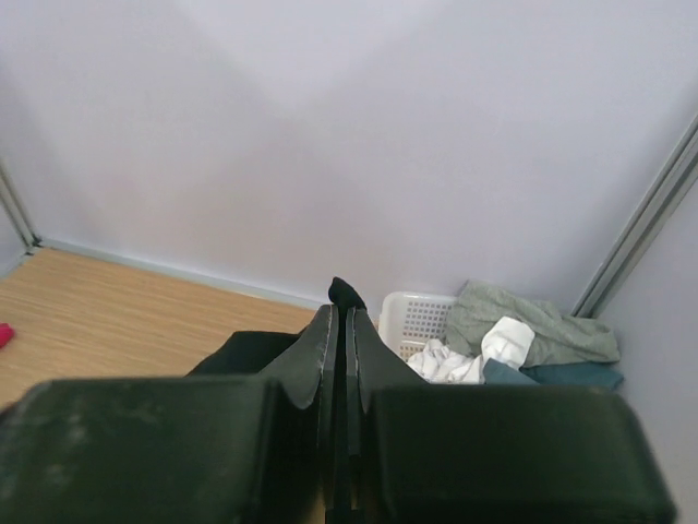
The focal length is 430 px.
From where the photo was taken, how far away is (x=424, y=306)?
80.5 centimetres

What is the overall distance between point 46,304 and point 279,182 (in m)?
0.54

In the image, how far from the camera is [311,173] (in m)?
0.73

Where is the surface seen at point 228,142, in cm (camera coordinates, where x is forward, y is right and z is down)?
(72.5, -20.8, -20.2)

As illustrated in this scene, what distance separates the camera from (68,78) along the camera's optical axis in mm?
716

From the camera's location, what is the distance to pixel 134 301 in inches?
34.07

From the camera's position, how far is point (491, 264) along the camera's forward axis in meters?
0.76

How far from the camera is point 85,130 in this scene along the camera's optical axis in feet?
2.55

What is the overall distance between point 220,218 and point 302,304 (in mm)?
241

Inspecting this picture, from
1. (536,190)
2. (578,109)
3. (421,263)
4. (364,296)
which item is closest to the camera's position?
(578,109)

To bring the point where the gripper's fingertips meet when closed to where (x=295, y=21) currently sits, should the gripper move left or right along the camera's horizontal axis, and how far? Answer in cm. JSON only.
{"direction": "left", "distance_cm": 7.3}

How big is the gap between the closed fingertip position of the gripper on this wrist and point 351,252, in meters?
0.67

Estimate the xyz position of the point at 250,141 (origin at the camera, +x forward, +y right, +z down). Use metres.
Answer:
(0.714, -0.168, -0.201)

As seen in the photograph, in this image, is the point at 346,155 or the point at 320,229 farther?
the point at 320,229

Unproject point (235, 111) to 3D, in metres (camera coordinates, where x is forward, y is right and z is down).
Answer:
(0.687, -0.187, -0.241)

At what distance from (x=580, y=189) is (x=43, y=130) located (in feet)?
3.13

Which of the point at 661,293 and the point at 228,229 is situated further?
the point at 228,229

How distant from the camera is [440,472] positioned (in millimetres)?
30

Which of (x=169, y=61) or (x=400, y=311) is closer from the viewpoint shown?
(x=169, y=61)

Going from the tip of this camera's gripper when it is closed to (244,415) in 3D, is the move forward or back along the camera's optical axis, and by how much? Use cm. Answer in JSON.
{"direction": "back", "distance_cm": 11.7}

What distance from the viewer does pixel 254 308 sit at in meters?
0.88

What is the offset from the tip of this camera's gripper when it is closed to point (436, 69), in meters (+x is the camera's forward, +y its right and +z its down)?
(0.430, 0.120, -0.280)

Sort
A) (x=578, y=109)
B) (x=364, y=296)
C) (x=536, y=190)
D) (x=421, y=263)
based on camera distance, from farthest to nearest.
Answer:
(x=364, y=296) > (x=421, y=263) > (x=536, y=190) > (x=578, y=109)

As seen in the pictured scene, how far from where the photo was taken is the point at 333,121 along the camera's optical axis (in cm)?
66.0

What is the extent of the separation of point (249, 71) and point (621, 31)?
495 millimetres

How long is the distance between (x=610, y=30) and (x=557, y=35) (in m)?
0.06

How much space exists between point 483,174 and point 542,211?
0.377 ft
